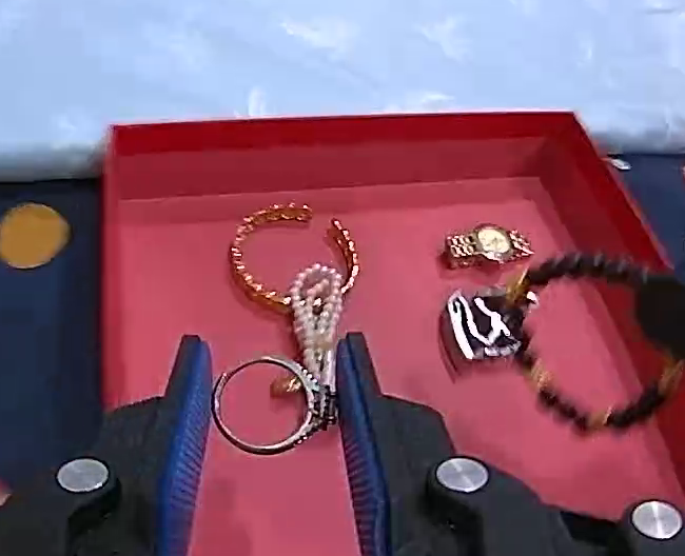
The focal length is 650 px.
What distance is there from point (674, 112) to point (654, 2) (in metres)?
0.17

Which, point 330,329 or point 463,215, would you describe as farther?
point 463,215

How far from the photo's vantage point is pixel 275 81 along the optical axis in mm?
319

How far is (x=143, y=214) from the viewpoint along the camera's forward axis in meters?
0.30

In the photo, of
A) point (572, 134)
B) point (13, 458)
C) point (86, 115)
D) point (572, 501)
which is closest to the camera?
point (13, 458)

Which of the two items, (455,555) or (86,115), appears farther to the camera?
(86,115)

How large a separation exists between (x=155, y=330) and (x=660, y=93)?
35.0cm

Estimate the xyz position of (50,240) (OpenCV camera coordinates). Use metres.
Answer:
(-0.136, -0.015, 0.282)

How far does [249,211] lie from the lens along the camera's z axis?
1.015 ft

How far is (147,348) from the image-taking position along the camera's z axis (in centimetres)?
26.1

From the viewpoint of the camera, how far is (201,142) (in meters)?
0.28

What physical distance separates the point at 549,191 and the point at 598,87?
84mm

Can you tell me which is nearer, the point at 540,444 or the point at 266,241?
the point at 540,444

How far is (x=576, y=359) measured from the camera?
29.7 centimetres

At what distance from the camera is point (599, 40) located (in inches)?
16.23

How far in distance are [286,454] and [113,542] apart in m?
0.18

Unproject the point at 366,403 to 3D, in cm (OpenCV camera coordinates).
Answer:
(0.4, 2.0, 10.3)

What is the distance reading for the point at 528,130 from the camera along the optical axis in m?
0.33

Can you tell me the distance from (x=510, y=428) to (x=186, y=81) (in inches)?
8.89

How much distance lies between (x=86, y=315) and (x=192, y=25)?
0.17 m

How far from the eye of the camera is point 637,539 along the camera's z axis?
72 millimetres

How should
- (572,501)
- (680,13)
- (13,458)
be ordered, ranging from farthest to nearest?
(680,13), (572,501), (13,458)

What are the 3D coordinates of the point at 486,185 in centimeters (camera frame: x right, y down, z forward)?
(8.0, -4.9, 34.9)
